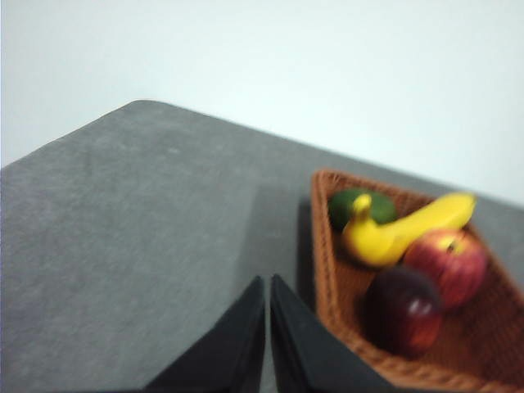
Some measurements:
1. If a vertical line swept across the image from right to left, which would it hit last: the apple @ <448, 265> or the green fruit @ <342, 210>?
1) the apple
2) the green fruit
2
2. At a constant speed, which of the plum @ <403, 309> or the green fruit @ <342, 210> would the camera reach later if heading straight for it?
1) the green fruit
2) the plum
1
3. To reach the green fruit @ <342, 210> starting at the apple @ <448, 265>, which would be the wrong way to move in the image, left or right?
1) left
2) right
2
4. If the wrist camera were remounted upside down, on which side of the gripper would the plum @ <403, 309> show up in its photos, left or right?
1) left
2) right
1
